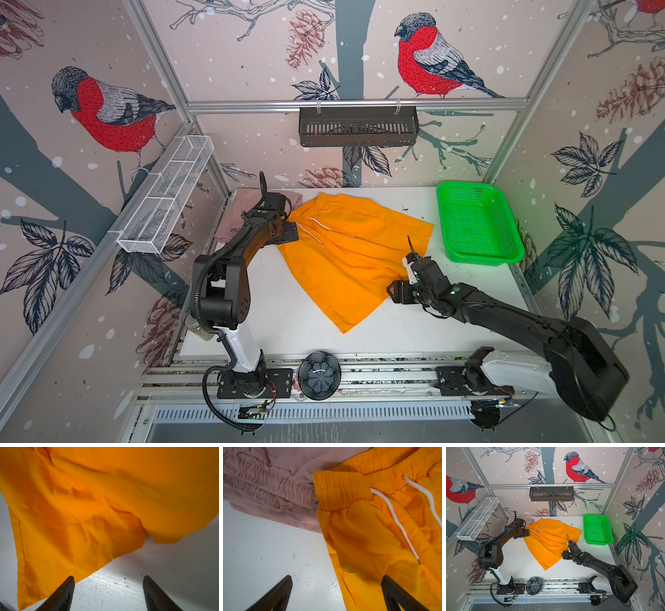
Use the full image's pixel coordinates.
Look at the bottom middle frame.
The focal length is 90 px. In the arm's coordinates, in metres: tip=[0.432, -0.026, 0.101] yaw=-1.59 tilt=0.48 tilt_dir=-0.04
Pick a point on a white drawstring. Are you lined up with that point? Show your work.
White drawstring: pixel (397, 521)
Where the gripper would land: (334, 555)
Error right in the image ≈ 0.099 m
Error up in the image ≈ 0.060 m
Image right, in the arm's axes = (cos(yaw), sin(yaw)) = (cos(-1.59), sin(-1.59)) = (-0.019, -1.000)
Image up, in the arm's axes = (-sin(yaw), cos(yaw)) = (1.000, -0.019)
Move = error right * image right + error up * image up = 0.099 * (-0.019, -1.000) + 0.060 * (1.000, -0.019) = (0.058, -0.100) m
Target = tip + move = (0.432, -0.026) + (0.058, -0.100) = (0.490, -0.126) m
Distance to move = sqrt(0.058^2 + (-0.100)^2) = 0.116 m
Lined up (within 0.02 m)? 0.116 >= 0.02, so no
